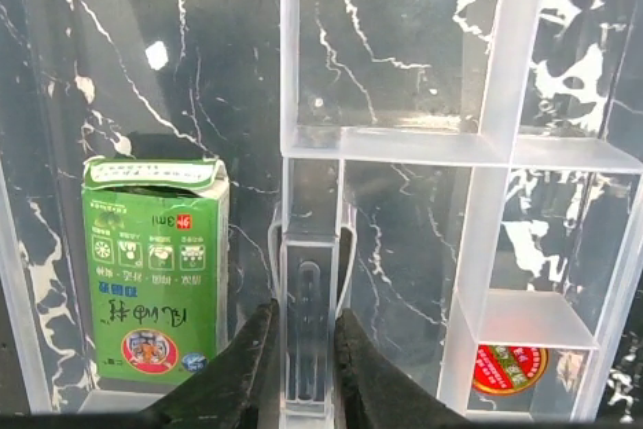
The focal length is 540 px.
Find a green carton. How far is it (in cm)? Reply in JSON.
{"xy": [154, 215], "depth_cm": 16.4}
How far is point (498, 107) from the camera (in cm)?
19.4
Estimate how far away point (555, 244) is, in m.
0.231
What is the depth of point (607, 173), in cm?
21.7
